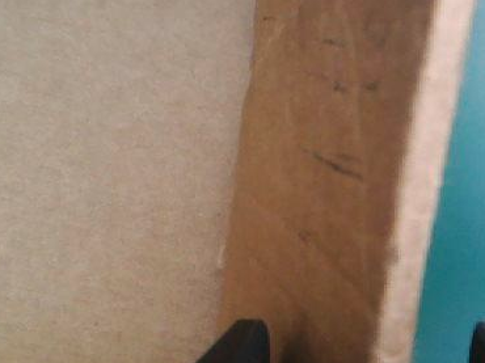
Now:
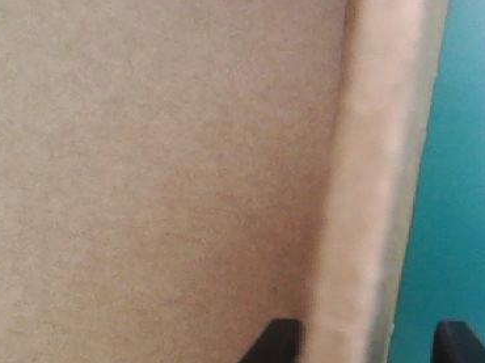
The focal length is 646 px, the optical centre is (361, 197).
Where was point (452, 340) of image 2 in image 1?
on the gripper
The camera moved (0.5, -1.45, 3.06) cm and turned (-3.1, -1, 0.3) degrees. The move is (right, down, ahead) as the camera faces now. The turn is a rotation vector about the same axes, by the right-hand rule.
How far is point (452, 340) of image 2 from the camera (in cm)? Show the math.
Match in image 1: it moves with the camera, so can't triangulate
Depth by eye: about 10.8 cm
